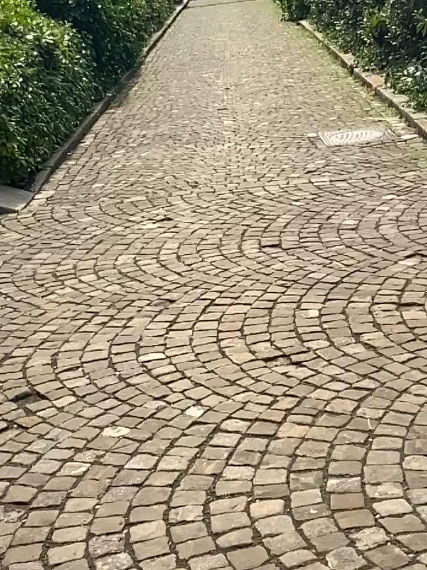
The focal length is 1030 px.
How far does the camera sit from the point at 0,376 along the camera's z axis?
4191 mm

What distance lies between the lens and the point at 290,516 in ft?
9.18

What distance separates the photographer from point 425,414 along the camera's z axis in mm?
3307

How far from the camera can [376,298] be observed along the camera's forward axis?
4.42 metres

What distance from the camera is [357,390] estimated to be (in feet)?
11.6

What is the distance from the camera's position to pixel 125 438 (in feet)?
11.2

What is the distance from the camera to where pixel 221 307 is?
15.0 feet

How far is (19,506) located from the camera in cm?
307
